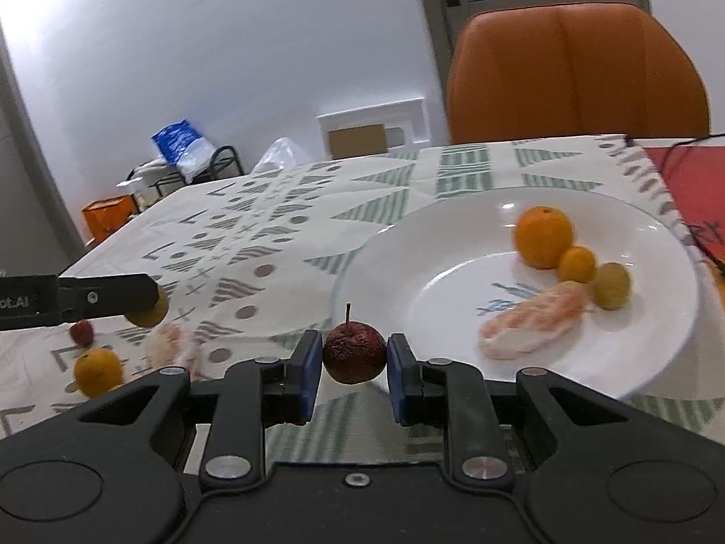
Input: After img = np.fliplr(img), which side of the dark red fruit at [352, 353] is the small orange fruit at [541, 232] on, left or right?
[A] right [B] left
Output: [B] left
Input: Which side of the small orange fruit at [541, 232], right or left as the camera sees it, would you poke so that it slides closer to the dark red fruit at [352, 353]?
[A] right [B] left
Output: [A] right
